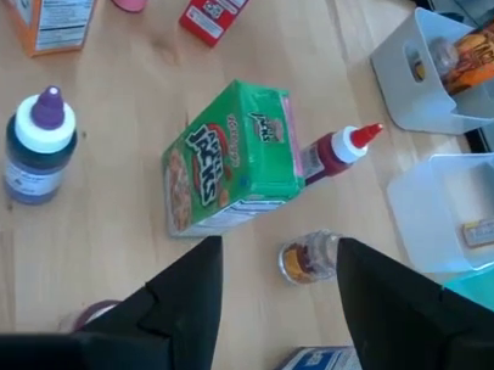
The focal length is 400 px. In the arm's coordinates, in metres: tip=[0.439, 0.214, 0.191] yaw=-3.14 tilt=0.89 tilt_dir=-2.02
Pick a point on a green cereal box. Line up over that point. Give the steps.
Green cereal box: pixel (230, 157)
Where the gripper would land: (122, 318)
Gap right in the picture: about 0.032 m
Gap up in the picture: about 0.087 m
Picture right, in the arm's axes = (cos(yaw), sin(yaw)) = (cos(-3.14), sin(-3.14)) = (-1.000, -0.002)
Picture up, in the arm's axes = (-sin(yaw), cos(yaw)) = (0.002, -1.000)
Move = gap right * picture right + gap up * picture up = 0.032 * (-1.000, -0.002) + 0.087 * (0.002, -1.000) = (-0.032, -0.087) m
New position = tip + move = (0.439, 0.214) + (-0.032, -0.087) = (0.407, 0.127) m
Length of the move = sqrt((-0.032)^2 + (-0.087)^2) = 0.093 m
Already lined up (within 0.02 m)? 0.093 >= 0.02, so no
